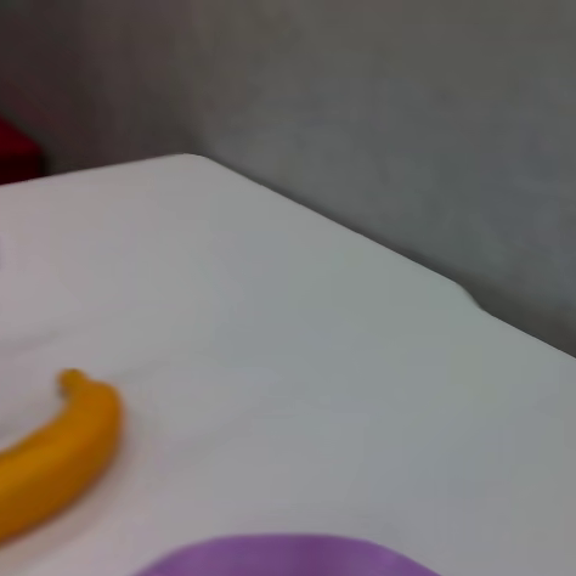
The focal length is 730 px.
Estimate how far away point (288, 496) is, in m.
0.42
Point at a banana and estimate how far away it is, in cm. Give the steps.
Pixel: (35, 467)
Edges: (7, 447), (63, 509)
Size in pixels = √((63 − 7)² + (509 − 447)²) = 84 px
Actual size ≈ 4.4 cm
Distance from the camera = focal length × actual size / size in pixels = 730 × 4.4 / 84 = 38.2 cm
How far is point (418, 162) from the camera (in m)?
0.70
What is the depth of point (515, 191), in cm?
63.5
